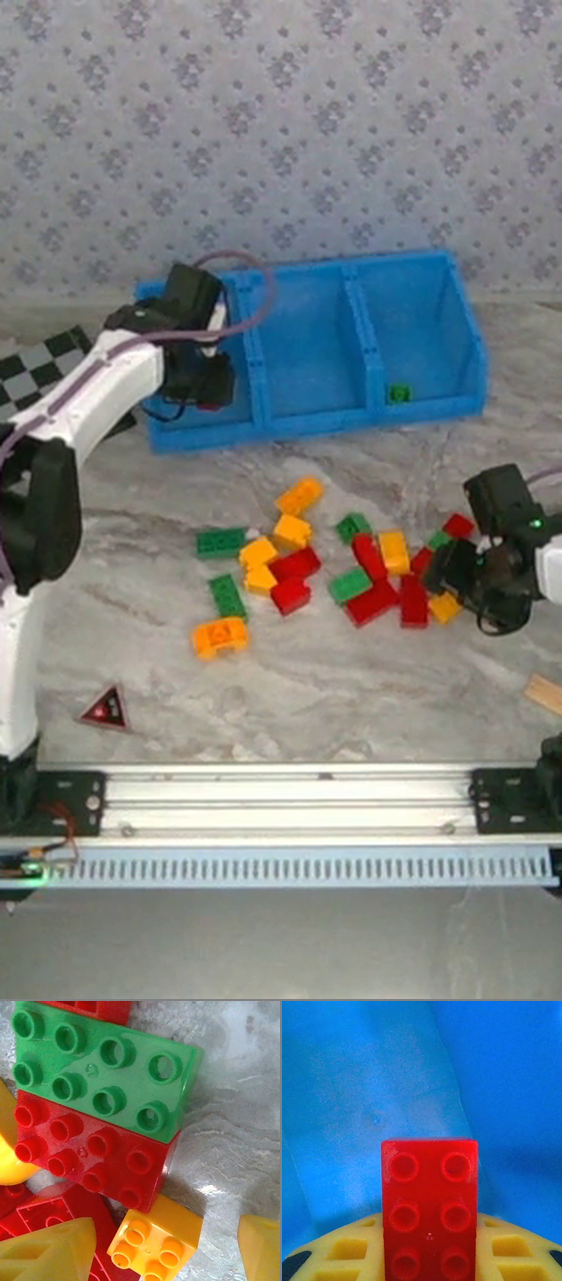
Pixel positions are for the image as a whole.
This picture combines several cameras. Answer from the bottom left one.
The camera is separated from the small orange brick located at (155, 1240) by 4 inches.
